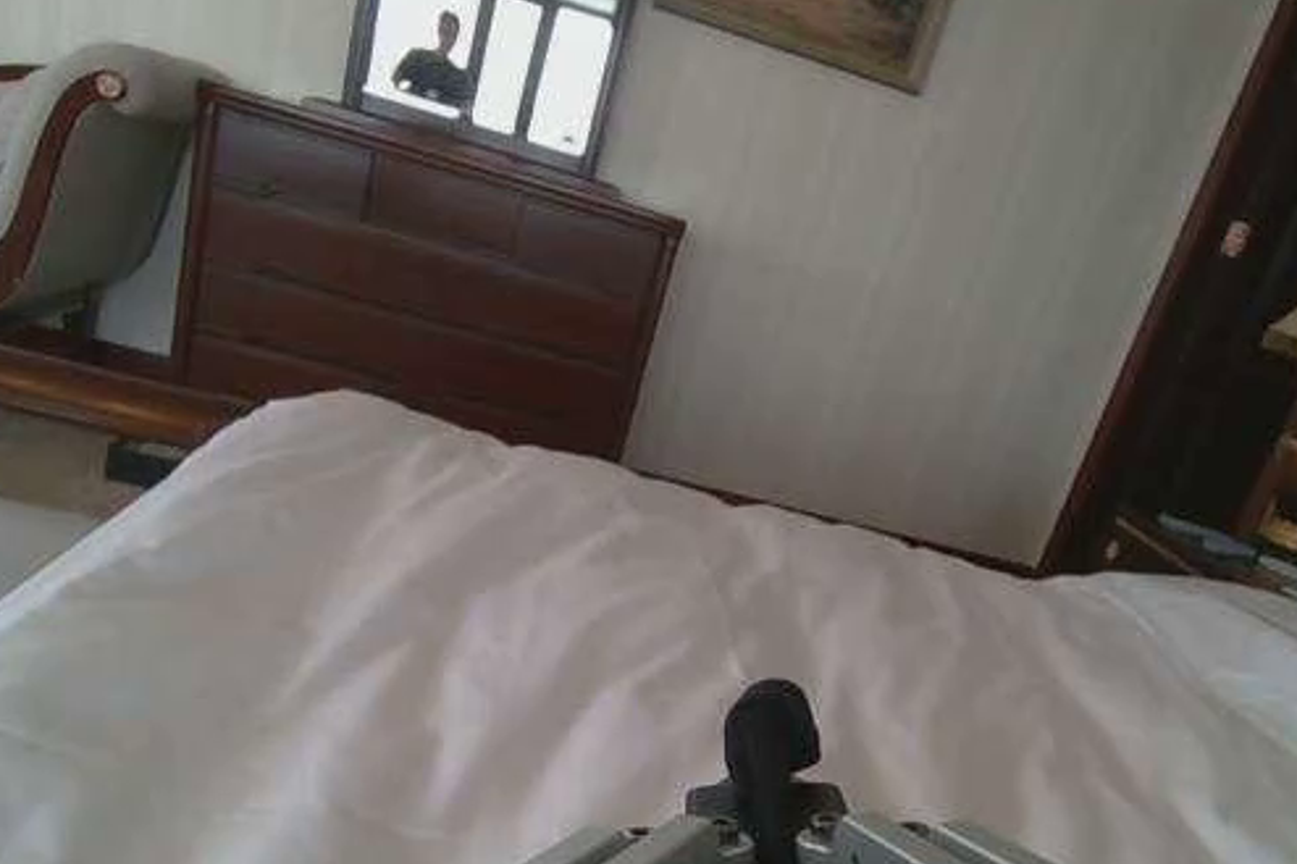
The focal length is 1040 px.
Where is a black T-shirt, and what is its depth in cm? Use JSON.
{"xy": [424, 72], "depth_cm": 279.7}
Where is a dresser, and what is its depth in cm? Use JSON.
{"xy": [408, 263], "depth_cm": 254.5}
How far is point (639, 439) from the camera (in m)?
3.30
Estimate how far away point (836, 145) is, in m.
3.05
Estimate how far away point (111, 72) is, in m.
2.10
